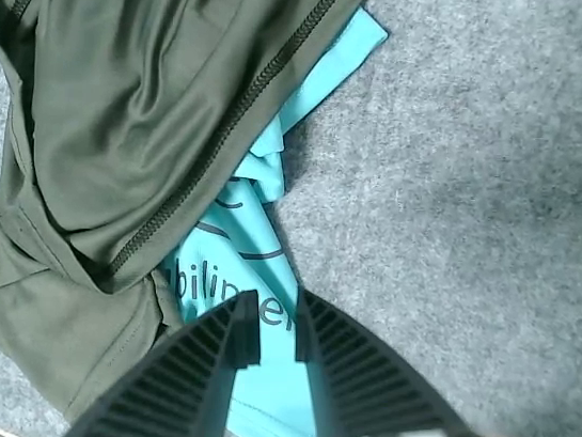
How far from the camera would you say the spot at pixel x=471, y=185 is? Use centimeters. Roughly is fine. Answer in a sentence.
=> The spot at pixel x=471, y=185 appears at a camera distance of 22 cm.
Measure the straight-line distance from the crumpled olive-green shirt at x=128, y=125 to the turquoise printed shirt at x=267, y=275. Use centimeters. Roughly is fine. Answer in a sentence.
=> From the crumpled olive-green shirt at x=128, y=125 to the turquoise printed shirt at x=267, y=275 it is 10 cm.
More than 36 cm between the camera and the crumpled olive-green shirt at x=128, y=125?
=> nope
Tell me how far into the scene the turquoise printed shirt at x=267, y=275 sits, measured from the camera. Use centimeters. Roughly is fine. Answer in a sentence.
=> Along the camera's viewing axis, the turquoise printed shirt at x=267, y=275 is 24 cm out.
Distance of the spot at pixel x=161, y=402 from the lens? Use centimeters. Roughly is fine. Answer in a sentence.
=> The range from the camera to the spot at pixel x=161, y=402 is 9 cm.
the depth at the spot at pixel x=241, y=215? Use centimeters. Roughly is fine. Answer in a sentence.
=> The scene depth at the spot at pixel x=241, y=215 is 24 cm.
Where along the depth axis is the spot at pixel x=380, y=222, counting from the camera? Use centimeters. Roughly is fine. Answer in a sentence.
=> The camera is separated from the spot at pixel x=380, y=222 by 23 cm.
